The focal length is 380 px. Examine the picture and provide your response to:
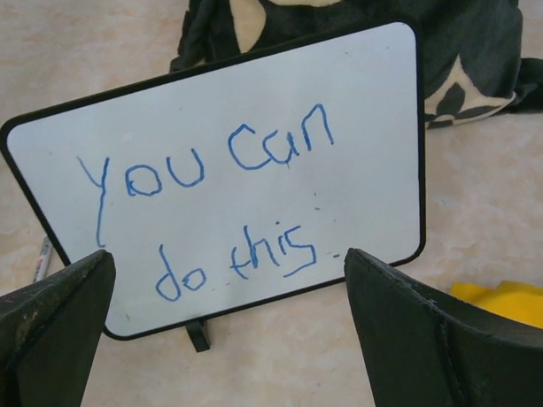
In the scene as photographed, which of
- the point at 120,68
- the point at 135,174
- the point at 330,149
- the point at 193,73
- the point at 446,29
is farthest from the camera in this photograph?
the point at 120,68

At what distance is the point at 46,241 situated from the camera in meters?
0.401

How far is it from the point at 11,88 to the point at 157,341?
1.387ft

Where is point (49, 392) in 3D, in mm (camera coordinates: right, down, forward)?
(-55, 47, 90)

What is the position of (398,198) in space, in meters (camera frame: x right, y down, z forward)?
(0.103, -0.004, 0.325)

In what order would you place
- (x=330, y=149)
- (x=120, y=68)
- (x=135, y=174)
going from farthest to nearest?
(x=120, y=68), (x=330, y=149), (x=135, y=174)

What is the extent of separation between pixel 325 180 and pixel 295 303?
0.443ft

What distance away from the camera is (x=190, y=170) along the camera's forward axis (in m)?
0.277

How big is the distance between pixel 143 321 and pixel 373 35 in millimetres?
291

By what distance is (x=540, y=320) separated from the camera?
297 mm

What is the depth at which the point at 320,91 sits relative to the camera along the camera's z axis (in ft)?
0.890

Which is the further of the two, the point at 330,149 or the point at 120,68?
the point at 120,68

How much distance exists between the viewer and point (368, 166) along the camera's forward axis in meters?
0.306

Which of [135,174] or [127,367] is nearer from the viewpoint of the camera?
[135,174]

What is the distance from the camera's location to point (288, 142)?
0.929 ft

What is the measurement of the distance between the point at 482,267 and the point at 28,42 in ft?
2.223

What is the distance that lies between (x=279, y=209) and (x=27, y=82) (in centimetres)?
44.9

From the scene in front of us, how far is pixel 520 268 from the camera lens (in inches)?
15.24

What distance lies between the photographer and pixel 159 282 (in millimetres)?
315

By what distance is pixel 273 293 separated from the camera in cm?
34.4

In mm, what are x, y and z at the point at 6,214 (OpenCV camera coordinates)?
(-309, 13, 419)

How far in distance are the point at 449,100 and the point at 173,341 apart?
1.211 feet

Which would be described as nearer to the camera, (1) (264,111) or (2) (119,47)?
(1) (264,111)
